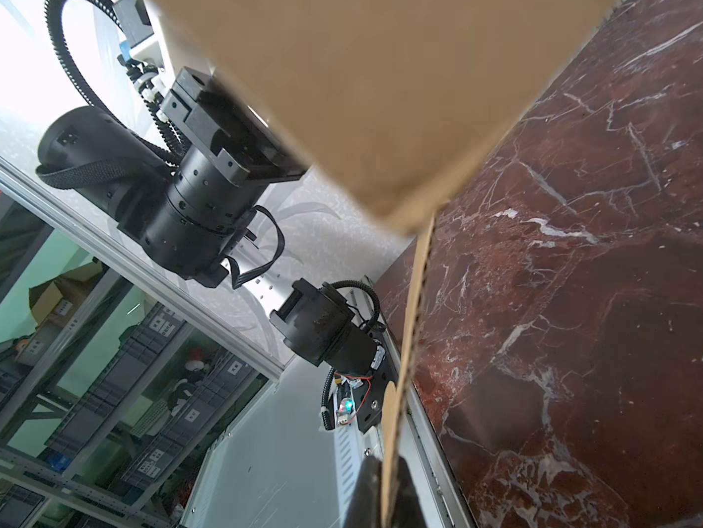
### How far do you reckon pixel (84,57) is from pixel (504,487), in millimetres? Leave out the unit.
831

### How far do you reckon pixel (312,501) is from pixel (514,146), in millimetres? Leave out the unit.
601

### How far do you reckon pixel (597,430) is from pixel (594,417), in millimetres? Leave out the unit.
9

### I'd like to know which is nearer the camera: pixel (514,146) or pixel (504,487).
pixel (504,487)

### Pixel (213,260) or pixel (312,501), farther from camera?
pixel (312,501)

